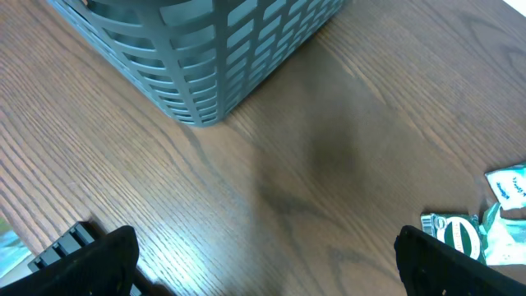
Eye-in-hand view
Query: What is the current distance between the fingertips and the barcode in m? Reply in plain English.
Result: Measured at the fingertips, my distance to the barcode is 0.324 m.
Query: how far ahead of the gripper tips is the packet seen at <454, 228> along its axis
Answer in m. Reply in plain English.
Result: Along the gripper's pointing direction, the packet seen at <454, 228> lies ahead of the fingertips by 0.181 m.
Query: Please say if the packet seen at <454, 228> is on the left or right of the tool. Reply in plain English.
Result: To center on the packet seen at <454, 228>, the arm must translate right.
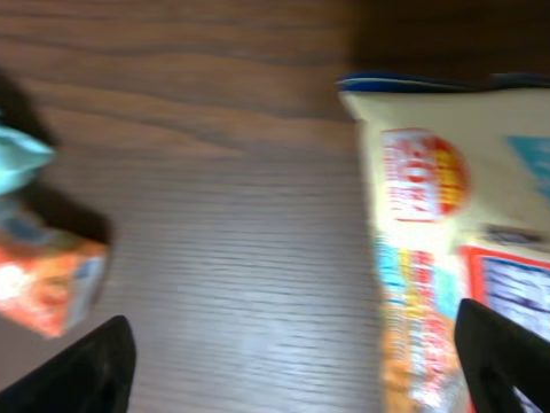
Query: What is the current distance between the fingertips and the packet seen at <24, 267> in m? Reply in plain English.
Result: Measured at the fingertips, my distance to the packet seen at <24, 267> is 0.161 m.
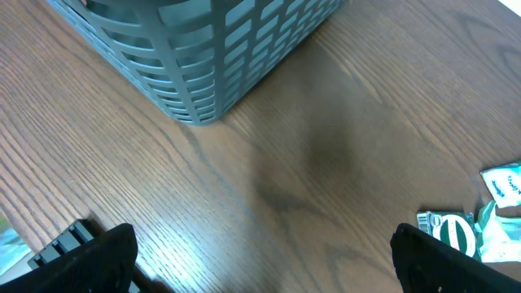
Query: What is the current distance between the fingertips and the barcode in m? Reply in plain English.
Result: Measured at the fingertips, my distance to the barcode is 0.324 m.
